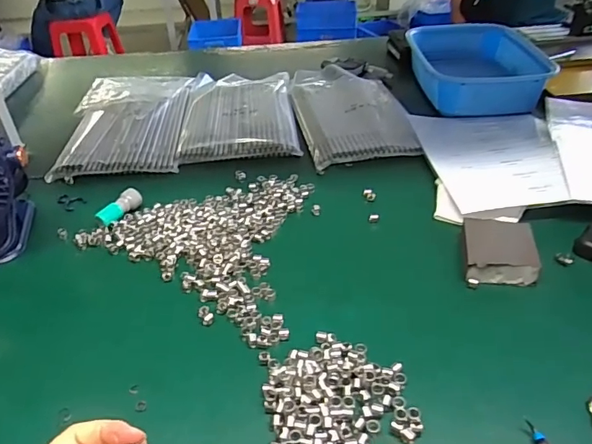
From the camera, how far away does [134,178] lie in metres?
0.69

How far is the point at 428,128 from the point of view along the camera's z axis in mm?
792

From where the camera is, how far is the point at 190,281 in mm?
504

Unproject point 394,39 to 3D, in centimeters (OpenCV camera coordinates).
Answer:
(21.6, -39.8, 105.5)

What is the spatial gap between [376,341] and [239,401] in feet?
0.48

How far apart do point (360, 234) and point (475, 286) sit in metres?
0.15

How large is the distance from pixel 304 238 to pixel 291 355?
18.1 cm

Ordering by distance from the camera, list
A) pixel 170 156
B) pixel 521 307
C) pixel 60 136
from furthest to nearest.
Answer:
pixel 60 136
pixel 170 156
pixel 521 307

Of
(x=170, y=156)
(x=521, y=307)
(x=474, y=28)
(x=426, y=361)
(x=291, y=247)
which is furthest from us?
(x=474, y=28)

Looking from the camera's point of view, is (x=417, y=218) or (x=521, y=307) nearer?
(x=521, y=307)

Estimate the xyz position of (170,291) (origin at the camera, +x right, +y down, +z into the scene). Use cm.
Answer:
(-13.1, 7.2, 50.2)

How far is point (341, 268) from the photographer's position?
0.54m

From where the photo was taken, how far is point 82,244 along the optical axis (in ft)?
1.86

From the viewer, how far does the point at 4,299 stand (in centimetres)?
50.8

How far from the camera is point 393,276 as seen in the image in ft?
1.70

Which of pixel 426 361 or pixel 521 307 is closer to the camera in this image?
pixel 426 361

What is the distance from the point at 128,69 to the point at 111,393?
922mm

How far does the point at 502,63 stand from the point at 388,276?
2.241 feet

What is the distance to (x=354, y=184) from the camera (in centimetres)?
66.1

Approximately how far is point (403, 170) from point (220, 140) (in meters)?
0.28

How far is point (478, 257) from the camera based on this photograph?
48.1cm

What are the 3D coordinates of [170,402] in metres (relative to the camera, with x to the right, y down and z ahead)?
(-0.104, 0.148, 0.397)

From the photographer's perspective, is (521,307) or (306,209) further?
(306,209)
